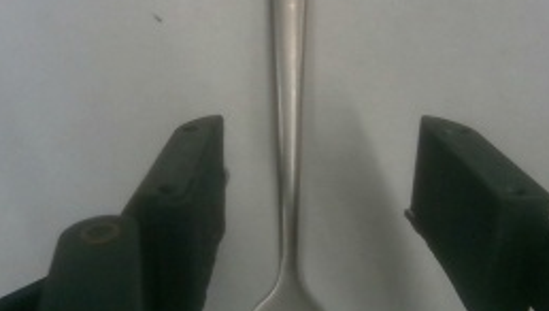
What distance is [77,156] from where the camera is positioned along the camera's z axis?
0.452 ft

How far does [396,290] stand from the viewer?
0.13 metres

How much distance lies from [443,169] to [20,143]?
0.12 meters

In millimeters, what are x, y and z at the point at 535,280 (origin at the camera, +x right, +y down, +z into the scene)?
(39, 19, 71)

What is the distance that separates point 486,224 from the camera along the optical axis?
0.242ft

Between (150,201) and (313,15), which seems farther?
(313,15)

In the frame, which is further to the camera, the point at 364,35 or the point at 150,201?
the point at 364,35

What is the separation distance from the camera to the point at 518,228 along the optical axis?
6.9 centimetres

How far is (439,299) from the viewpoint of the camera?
13.3 cm

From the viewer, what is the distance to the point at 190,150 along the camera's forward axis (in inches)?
3.41

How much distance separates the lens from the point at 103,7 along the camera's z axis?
5.42 inches

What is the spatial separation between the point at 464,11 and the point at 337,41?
39 mm

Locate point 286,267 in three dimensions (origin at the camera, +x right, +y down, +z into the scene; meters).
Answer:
(0.003, 0.032, 0.134)

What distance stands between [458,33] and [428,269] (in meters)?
0.07

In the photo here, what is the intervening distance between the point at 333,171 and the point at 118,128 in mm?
65

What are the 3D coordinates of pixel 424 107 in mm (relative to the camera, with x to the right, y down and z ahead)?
(44, -14, 134)

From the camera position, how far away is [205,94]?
136 millimetres

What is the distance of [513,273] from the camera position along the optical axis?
72mm

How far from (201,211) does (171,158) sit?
0.038ft

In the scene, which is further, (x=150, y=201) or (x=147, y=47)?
(x=147, y=47)

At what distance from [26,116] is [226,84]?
2.40 inches
